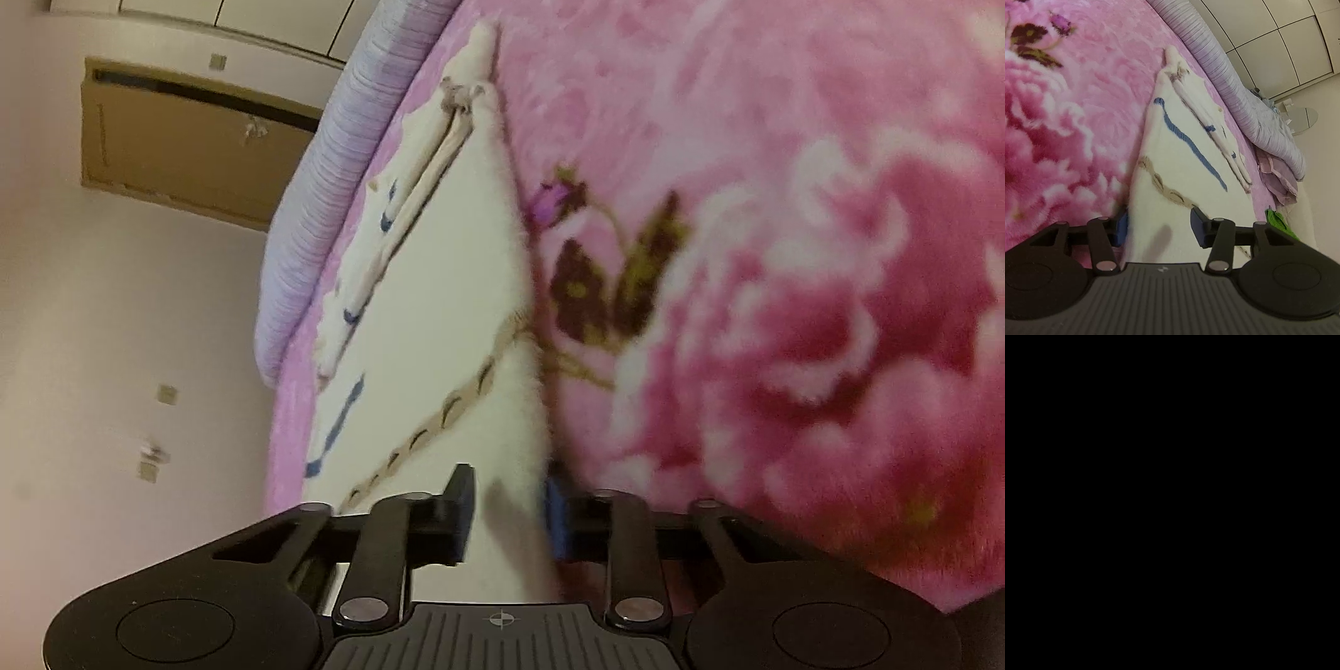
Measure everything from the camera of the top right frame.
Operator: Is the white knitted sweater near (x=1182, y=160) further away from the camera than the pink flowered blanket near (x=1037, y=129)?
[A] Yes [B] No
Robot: [A] Yes
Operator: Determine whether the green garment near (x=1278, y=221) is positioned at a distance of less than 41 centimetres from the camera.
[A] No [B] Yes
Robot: [A] No
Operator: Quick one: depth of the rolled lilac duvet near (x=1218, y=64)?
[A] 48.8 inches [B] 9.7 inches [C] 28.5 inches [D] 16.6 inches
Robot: [C] 28.5 inches
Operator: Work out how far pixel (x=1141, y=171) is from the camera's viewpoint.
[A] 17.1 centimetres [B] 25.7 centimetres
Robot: [A] 17.1 centimetres
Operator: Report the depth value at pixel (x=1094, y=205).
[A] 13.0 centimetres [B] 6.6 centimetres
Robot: [A] 13.0 centimetres
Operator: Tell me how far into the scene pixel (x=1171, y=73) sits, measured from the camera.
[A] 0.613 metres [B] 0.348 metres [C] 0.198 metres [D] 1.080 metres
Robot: [B] 0.348 metres
